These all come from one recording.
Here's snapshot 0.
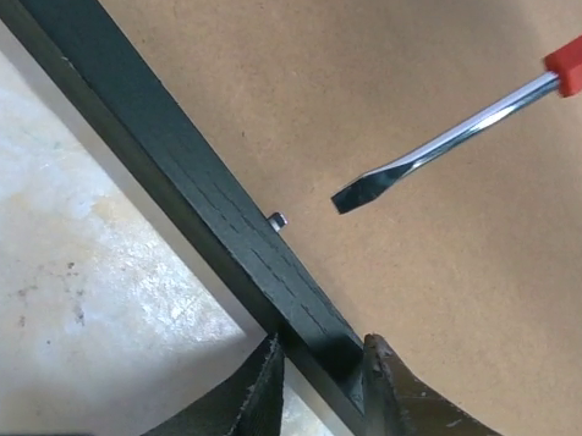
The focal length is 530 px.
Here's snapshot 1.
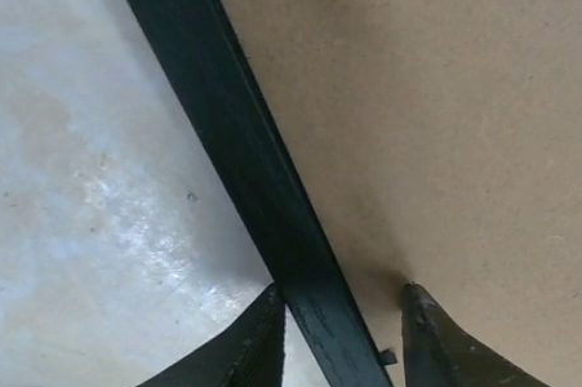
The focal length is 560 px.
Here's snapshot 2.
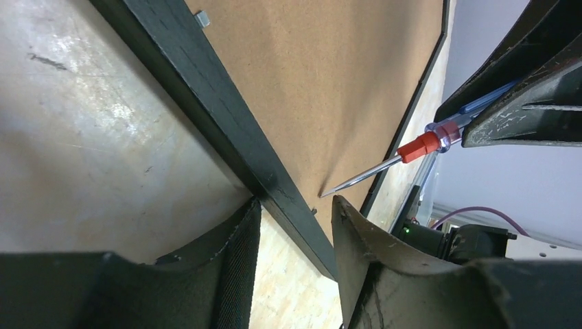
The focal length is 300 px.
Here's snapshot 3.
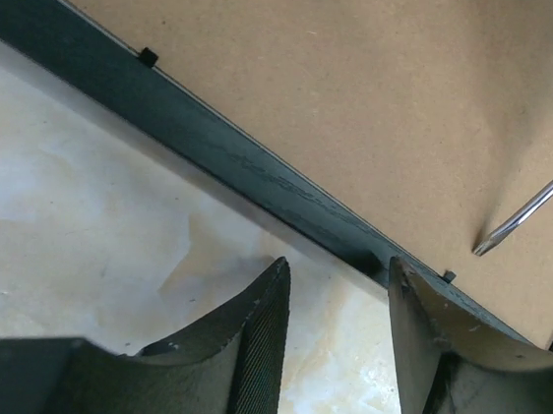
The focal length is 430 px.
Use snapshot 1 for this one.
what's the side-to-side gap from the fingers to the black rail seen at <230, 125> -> Probably 27 mm left.
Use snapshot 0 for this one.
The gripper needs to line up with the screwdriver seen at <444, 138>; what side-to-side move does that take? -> Something like 29 mm right.
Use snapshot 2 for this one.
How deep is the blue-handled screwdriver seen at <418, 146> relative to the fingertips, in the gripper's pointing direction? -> 43 mm.
